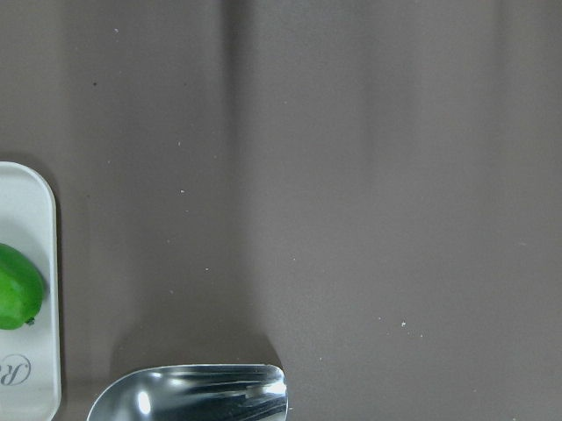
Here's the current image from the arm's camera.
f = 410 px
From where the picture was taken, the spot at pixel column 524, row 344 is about 0.315 m away.
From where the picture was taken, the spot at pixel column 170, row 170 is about 0.312 m away.
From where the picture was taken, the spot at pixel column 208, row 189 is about 0.312 m away.
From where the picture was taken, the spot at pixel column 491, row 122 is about 0.299 m away.
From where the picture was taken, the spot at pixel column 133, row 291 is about 0.323 m away.
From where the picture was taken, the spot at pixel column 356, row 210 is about 0.309 m away.
